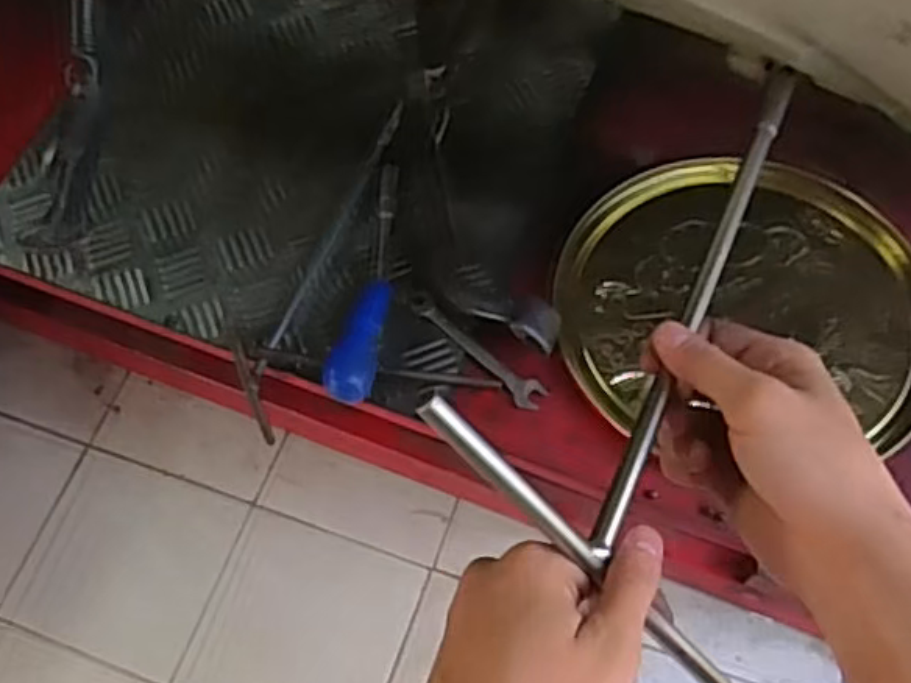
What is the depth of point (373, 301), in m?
0.641
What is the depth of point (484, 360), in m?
0.637
